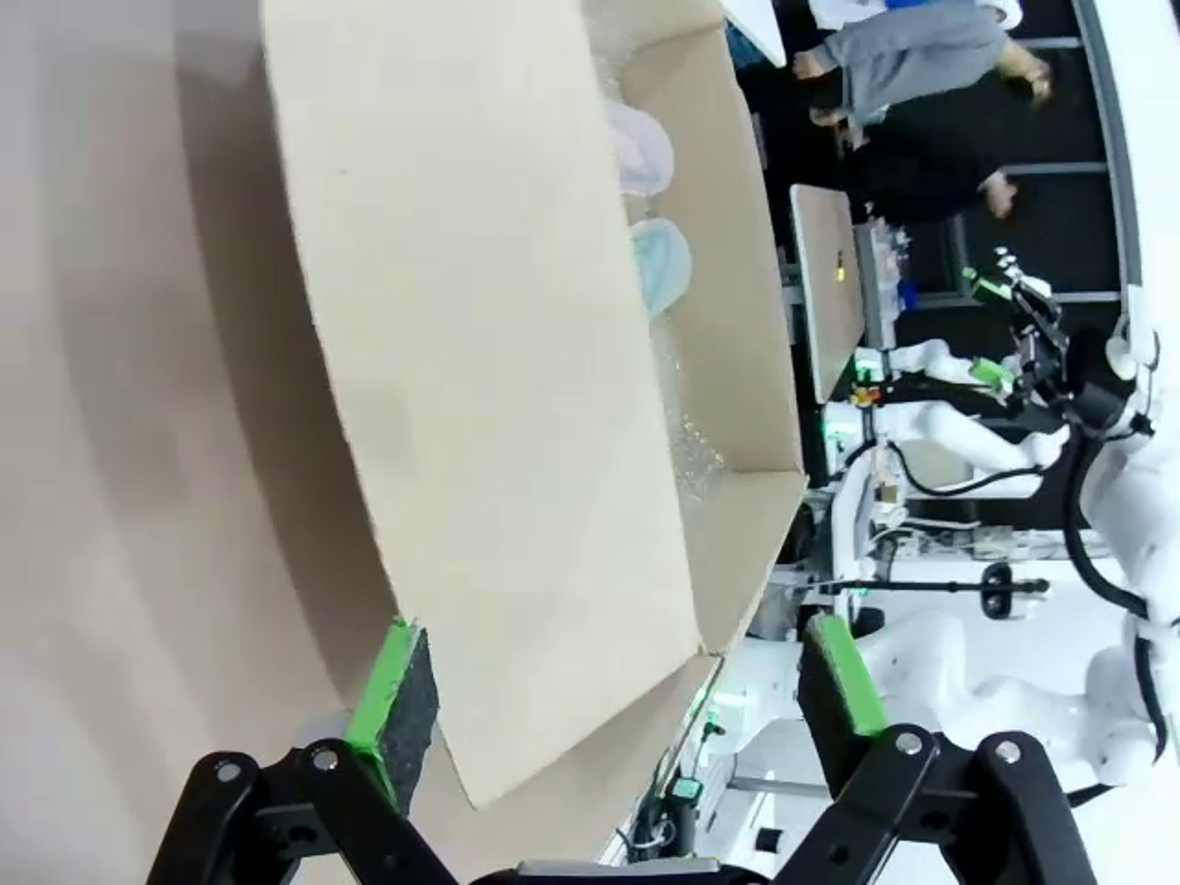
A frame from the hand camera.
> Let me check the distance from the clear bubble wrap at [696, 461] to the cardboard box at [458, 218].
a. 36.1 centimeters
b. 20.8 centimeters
a
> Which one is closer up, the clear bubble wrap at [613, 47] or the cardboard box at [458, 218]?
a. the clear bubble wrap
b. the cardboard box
b
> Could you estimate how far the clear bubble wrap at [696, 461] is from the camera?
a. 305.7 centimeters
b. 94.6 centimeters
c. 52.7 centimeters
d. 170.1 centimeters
c
